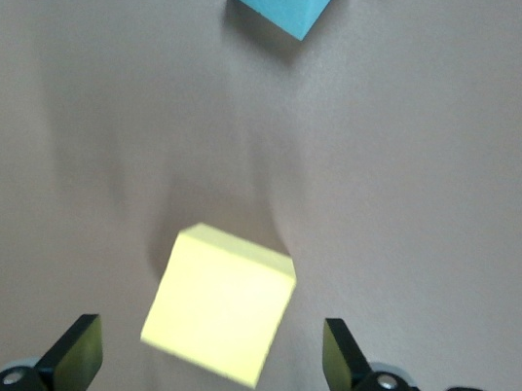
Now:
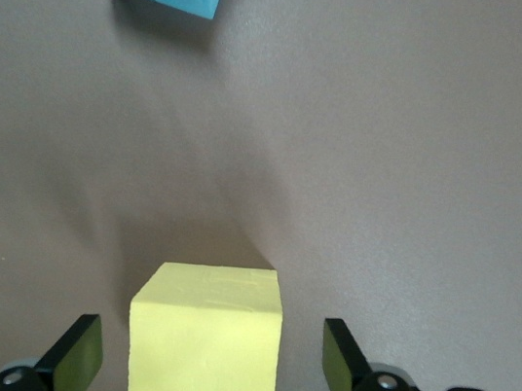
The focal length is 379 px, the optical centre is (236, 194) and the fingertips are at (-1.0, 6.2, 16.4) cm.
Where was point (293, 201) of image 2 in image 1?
[322, 204]
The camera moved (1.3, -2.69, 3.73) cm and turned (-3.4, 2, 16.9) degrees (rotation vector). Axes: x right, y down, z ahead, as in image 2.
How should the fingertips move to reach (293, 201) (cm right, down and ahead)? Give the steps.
Same point in image 1: (322, 204)
Lens distortion: small
Corrected for the turn = (322, 204) rotated by (3.4, -2, -16.9) degrees = (304, 158)
Disparity in y = 158 - 201 = -43 px
Pixels from centre = 158 - 194 = -36 px
Depth = (focal length * move down - pixels from centre * move ahead) / disparity = (379 * (-2.69) - (-36) * 3.73) / (-43) = (-1019.51 - (-134.28)) / (-43) = -885.23 / (-43) = 20.6 cm
Right of the camera = (x - centre x) * depth / focal length = (293 - 236) * 20.6 / 379 = 3.1 cm
Down from the camera = (y - centre y) * depth / focal length = (201 - 194) * 20.6 / 379 = 0.4 cm
Offset = (right, down, depth) - fingertips = (3.1, 0.4, 20.6) - (-1.0, 6.2, 16.4) = (4.1, -5.8, 4.2) cm
Is that point where the fingertips would close? no
